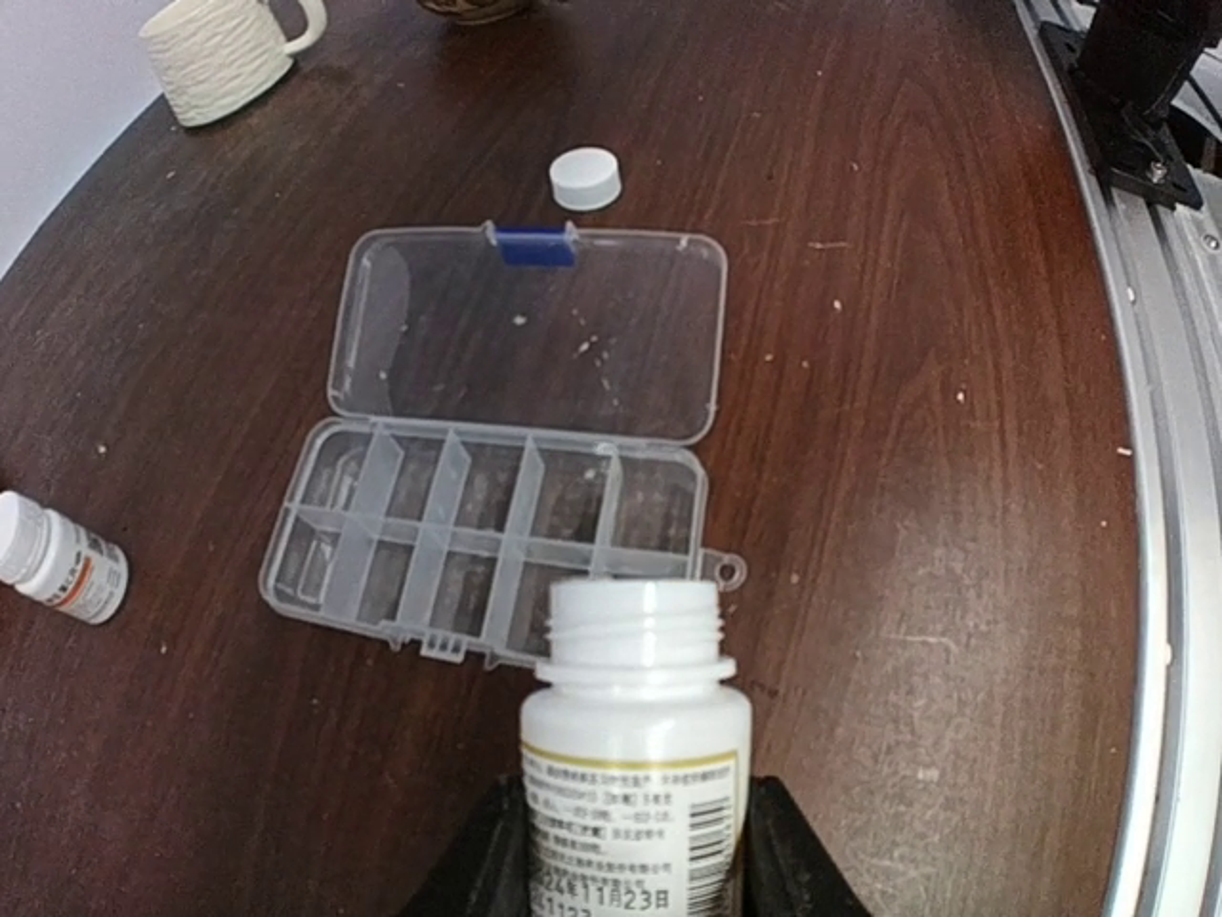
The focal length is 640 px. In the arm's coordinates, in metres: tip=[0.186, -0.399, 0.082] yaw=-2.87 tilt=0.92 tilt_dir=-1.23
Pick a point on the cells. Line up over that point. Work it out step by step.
Cells: pixel (501, 535)
Spot straight below the gripper: (635, 810)
Error right in the image ≈ -0.044 m
Error up in the image ≈ 0.073 m
Image right, in the arm's axes = (cos(yaw), sin(yaw)) = (cos(-2.87), sin(-2.87)) = (-0.963, -0.268)
Image up, in the arm's axes = (-sin(yaw), cos(yaw)) = (0.268, -0.963)
Move = error right · image right + error up · image up = -0.044 · (-0.963, -0.268) + 0.073 · (0.268, -0.963) = (0.062, -0.059) m
Goal = tip + move = (0.186, -0.399) + (0.062, -0.059) = (0.248, -0.458) m
Distance to move = √(0.062² + (-0.059)²) = 0.086 m
Lined up to begin with (within 0.02 m)? 0.086 ≥ 0.02, so no
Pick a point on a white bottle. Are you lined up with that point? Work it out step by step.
White bottle: pixel (636, 755)
Spot straight below the gripper: (635, 810)
Error right in the image ≈ 0.002 m
Error up in the image ≈ 0.008 m
Image right, in the arm's axes = (cos(yaw), sin(yaw)) = (cos(-2.87), sin(-2.87)) = (-0.963, -0.268)
Image up, in the arm's axes = (-sin(yaw), cos(yaw)) = (0.268, -0.963)
Move = error right · image right + error up · image up = 0.002 · (-0.963, -0.268) + 0.008 · (0.268, -0.963) = (0.000, -0.008) m
Goal = tip + move = (0.186, -0.399) + (0.000, -0.008) = (0.186, -0.407) m
Distance to move = √(0.000² + (-0.008)²) = 0.008 m
Lined up (within 0.02 m)? 0.008 < 0.02, so yes
